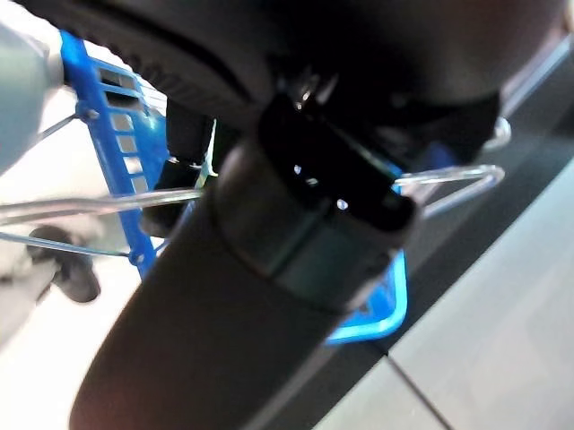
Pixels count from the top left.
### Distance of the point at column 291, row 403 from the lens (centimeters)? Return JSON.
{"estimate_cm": 65}

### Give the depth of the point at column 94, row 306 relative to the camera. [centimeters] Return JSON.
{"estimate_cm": 52}

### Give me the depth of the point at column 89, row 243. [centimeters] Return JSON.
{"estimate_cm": 47}

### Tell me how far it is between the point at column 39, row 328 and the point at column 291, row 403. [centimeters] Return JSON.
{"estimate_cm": 57}

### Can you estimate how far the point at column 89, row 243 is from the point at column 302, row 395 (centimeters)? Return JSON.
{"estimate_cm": 58}

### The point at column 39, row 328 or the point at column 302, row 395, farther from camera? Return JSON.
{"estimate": "point at column 302, row 395"}

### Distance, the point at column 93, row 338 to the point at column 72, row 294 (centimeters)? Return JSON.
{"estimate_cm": 12}

